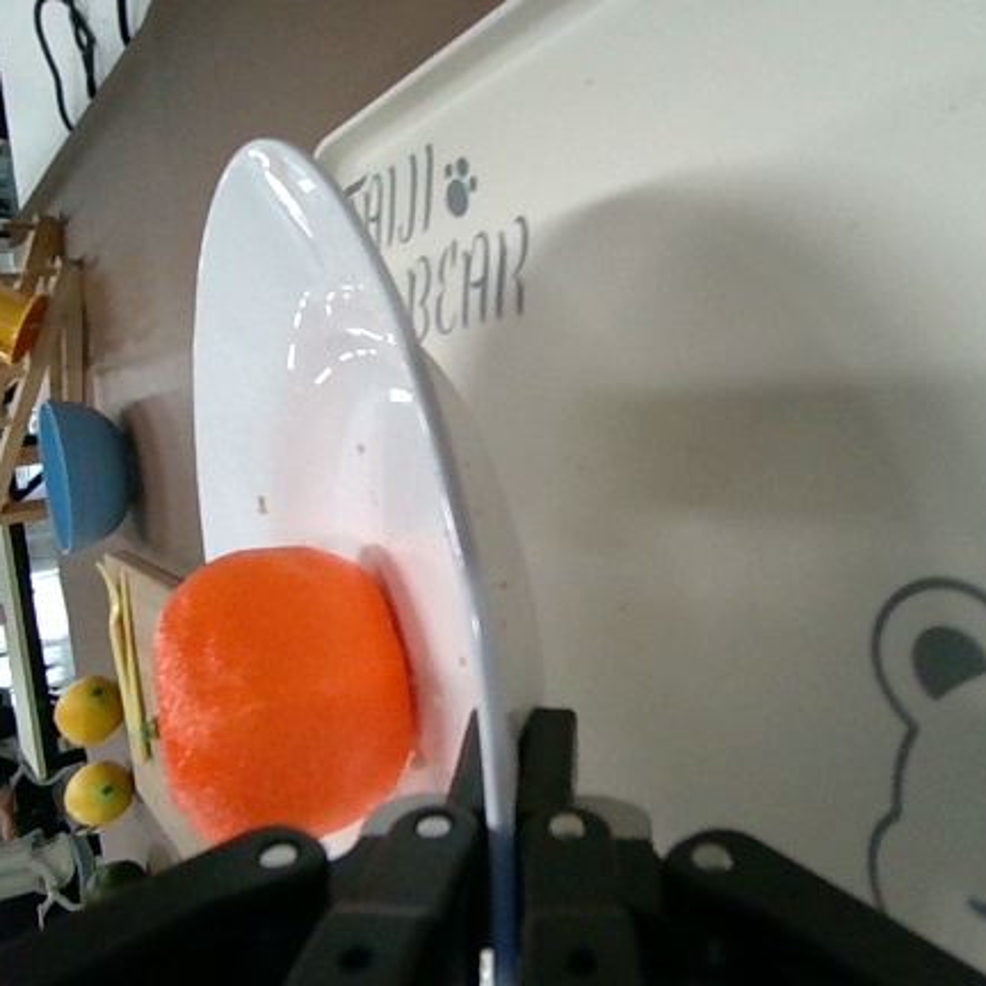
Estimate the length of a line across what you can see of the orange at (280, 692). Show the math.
Real size: about 5.9 cm
Edges: (158, 699), (409, 685)
Size in pixels = sqrt((409 - 158)^2 + (699 - 685)^2) = 251 px
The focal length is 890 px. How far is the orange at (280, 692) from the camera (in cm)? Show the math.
Distance = focal length * real size / size in pixels = 890 * 5.9 / 251 = 20.9 cm
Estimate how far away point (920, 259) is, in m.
0.169
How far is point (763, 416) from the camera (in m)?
0.203
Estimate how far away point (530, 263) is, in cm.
26.5
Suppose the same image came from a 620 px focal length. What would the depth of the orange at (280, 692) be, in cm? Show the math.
Distance = focal length * real size / size in pixels = 620 * 5.9 / 251 = 14.6 cm
